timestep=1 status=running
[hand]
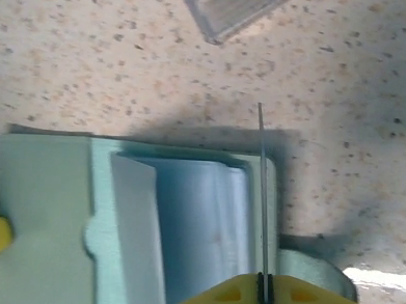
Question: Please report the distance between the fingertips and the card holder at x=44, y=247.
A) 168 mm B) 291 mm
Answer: A

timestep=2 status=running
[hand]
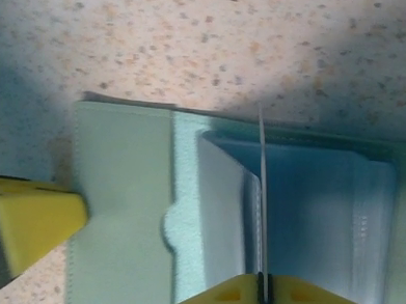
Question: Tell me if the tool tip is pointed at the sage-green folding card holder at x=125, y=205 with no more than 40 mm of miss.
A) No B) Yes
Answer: A

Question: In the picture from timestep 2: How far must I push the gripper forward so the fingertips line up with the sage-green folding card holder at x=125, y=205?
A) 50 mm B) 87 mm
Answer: B

